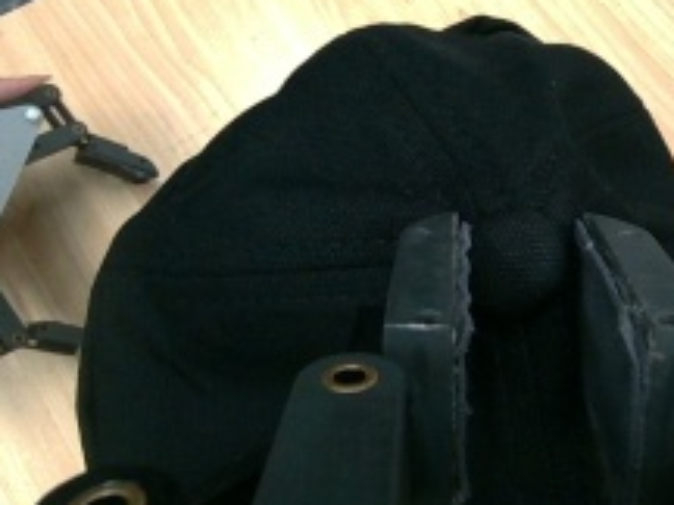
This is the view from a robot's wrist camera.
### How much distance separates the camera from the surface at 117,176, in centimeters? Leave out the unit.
42.0

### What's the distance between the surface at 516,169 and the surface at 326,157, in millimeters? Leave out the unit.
36

